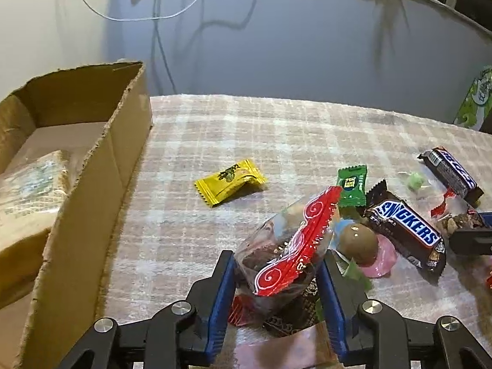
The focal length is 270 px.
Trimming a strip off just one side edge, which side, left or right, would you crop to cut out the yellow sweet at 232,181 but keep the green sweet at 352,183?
Left.
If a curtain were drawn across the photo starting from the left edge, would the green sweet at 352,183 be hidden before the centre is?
No.
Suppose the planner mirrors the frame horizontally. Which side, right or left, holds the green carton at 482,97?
Left.
